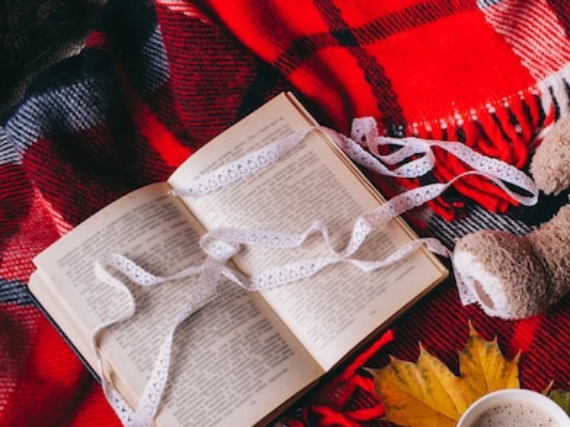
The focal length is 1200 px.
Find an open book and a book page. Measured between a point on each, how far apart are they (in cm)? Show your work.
Open book: pixel (236, 319), depth ≈ 83.1 cm
Book page: pixel (207, 341), depth ≈ 82.1 cm
Offset in the image plane ≈ 2.3 cm
Depth offset = 83.1 − 82.1 = 1.0 cm
Straight-line distance = √(offset in the image plane² + depth offset²) = √(2.3² + 1.0²) = 2.5 cm
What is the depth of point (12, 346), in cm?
86.3
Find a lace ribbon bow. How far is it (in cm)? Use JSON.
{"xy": [232, 236], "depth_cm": 84.1}
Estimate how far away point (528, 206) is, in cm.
87.3
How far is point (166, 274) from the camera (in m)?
0.83
